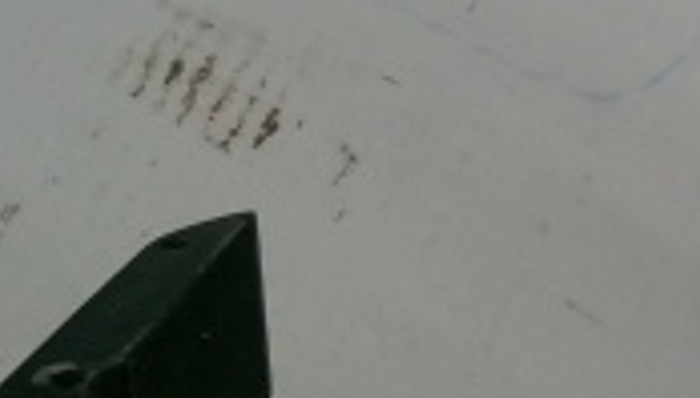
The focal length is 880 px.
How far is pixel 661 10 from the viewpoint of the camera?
0.289m

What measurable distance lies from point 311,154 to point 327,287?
0.158ft

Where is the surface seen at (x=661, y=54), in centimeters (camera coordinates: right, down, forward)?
(10.6, -4.9, 28.5)

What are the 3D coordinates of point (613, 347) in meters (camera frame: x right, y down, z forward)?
(0.083, 0.047, 0.266)

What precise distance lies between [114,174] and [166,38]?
0.181 feet

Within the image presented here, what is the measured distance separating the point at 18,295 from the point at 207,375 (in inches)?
10.73

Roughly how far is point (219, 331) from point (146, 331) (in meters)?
0.014

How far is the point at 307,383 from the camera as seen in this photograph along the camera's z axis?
0.295 meters

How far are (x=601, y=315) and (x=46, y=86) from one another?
22.6cm

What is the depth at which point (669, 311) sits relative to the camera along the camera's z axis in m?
0.264

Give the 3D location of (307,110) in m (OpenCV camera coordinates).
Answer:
(-0.014, -0.032, 0.320)

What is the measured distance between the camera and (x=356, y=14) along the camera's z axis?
0.324m

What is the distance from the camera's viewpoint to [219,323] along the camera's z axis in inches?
3.49

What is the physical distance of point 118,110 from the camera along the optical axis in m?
0.344

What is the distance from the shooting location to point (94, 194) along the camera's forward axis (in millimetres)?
338

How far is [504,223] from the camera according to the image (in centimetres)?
28.8

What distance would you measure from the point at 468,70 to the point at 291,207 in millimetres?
78

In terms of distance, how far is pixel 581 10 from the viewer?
29.8 cm
